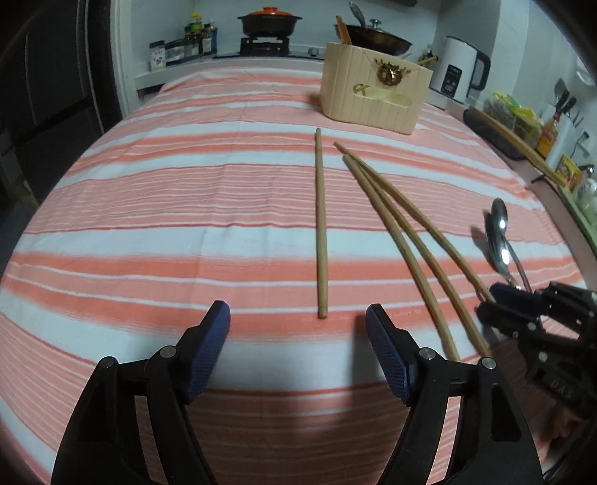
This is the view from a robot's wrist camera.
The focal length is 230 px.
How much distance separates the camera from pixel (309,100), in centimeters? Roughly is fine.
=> 36 centimeters
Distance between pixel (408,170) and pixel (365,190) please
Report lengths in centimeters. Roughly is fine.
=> 8 centimeters
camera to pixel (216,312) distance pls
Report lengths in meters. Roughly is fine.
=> 0.10 meters
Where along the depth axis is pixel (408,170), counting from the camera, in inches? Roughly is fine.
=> 9 inches
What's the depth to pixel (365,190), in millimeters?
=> 197 millimeters
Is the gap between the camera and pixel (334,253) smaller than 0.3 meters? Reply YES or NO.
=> YES
